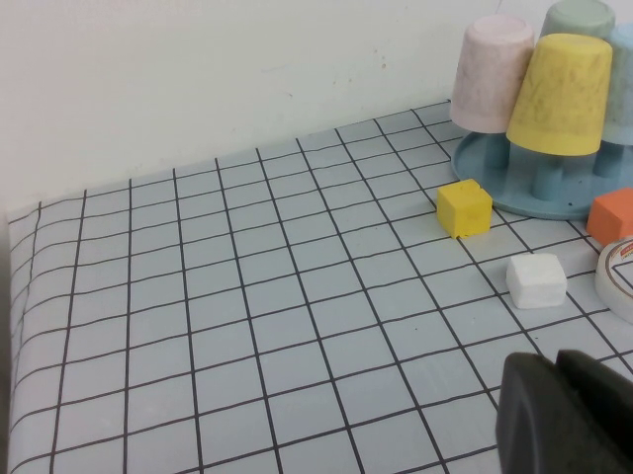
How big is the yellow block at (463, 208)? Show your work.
Actual size: about 5.1 cm
Opposite edges: (437, 215), (492, 202)
Size in pixels = sqrt((492 - 437)^2 + (215 - 202)^2) = 57 px
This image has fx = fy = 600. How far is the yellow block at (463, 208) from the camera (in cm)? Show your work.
Distance = focal length * actual size / size in pixels = 600 * 5.1 / 57 = 53.7 cm
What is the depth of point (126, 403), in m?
0.431
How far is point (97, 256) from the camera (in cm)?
57.6
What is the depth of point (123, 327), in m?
0.494
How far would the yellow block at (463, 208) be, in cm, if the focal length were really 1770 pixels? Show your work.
Distance = focal length * actual size / size in pixels = 1770 * 5.1 / 57 = 158.4 cm
